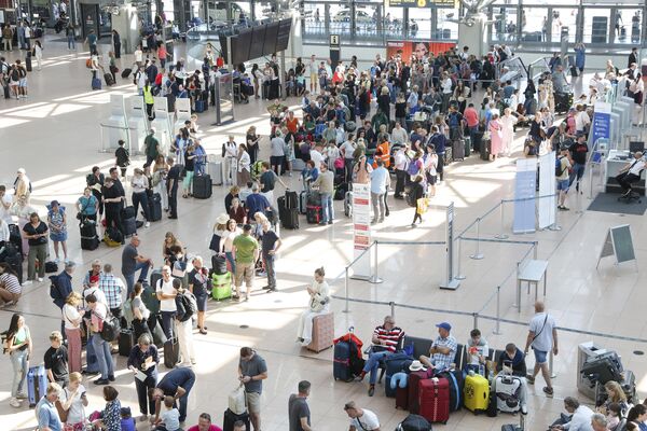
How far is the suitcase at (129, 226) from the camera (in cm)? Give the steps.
Edges: (128, 217), (131, 236)
Physical span ~ 36.2 cm
Span in pixels = sqrt((131 - 128)**2 + (236 - 217)**2) = 19 px
Focal length ~ 1070 px
Depth = focal length * physical span / span in pixels = 1070 * 36.2 / 19 = 2038.6 cm
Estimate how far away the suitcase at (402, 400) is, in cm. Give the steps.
Edges: (401, 387), (401, 409)
Physical span ~ 27.6 cm
Span in pixels = 409 - 387 = 22 px
Depth = focal length * physical span / span in pixels = 1070 * 27.6 / 22 = 1342.4 cm
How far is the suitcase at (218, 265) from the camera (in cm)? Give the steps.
Edges: (218, 253), (218, 274)
Physical span ~ 33.3 cm
Span in pixels = 274 - 253 = 21 px
Depth = focal length * physical span / span in pixels = 1070 * 33.3 / 21 = 1696.7 cm
